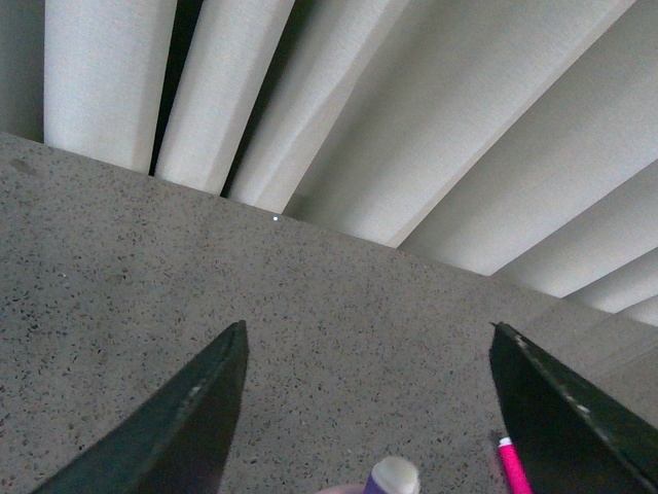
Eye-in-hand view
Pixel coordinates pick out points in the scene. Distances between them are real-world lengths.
| d(pixel [649, 259], pixel [114, 185]) | 588 mm |
| depth to pixel [7, 330] | 200 mm |
| more distant of pixel [649, 259] / pixel [10, 251] | pixel [649, 259] |
| camera-to-pixel [321, 465] distance | 233 mm |
| pixel [197, 75] → pixel [321, 465] length | 248 mm |
| 3D dist pixel [10, 251] to pixel [7, 330] | 50 mm |
